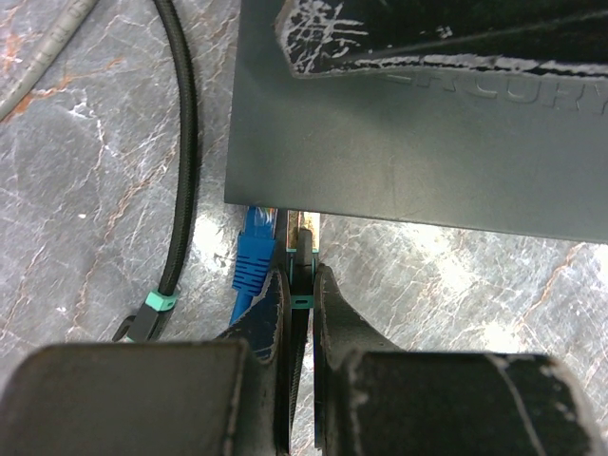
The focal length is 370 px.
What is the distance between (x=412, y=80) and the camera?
0.116 m

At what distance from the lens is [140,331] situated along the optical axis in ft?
0.459

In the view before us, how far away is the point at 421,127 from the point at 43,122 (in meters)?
0.134

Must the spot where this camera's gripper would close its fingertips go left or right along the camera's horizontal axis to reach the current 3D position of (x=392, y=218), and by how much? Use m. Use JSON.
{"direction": "right", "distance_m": 0.030}

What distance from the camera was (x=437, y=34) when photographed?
0.214ft

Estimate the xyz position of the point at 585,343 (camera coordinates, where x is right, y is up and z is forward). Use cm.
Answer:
(12.8, -5.3, 17.1)

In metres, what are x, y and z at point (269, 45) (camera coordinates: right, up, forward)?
(-0.012, 0.056, 0.113)

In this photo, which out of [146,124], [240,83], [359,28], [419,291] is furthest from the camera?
[419,291]

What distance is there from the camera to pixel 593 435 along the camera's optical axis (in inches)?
1.24

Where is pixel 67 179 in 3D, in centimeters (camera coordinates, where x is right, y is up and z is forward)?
(-9.1, 1.9, 13.8)

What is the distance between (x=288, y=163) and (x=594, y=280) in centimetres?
14.9

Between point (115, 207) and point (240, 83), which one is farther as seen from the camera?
point (115, 207)

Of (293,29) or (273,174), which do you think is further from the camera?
(273,174)

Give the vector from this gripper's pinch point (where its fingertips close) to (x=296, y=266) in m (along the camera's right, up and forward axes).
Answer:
(-0.003, 0.006, -0.018)

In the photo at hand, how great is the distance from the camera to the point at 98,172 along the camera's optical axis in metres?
0.139

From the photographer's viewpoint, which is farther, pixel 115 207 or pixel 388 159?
pixel 115 207

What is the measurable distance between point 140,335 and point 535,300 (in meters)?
0.167

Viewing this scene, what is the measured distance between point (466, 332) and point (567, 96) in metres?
0.101

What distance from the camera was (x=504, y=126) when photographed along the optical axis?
4.74 inches

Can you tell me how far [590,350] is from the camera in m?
0.172

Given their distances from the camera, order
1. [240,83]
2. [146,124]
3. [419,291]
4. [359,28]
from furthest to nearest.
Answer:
[419,291] → [146,124] → [240,83] → [359,28]

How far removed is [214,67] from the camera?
135mm

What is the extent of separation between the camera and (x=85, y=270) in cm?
14.5

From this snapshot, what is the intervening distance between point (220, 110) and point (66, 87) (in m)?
0.055

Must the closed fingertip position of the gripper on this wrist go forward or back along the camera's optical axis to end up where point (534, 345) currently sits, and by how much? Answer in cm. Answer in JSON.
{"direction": "forward", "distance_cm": 2.0}

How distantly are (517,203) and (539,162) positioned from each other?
0.049 ft

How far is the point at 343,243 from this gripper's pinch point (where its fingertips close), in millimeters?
20
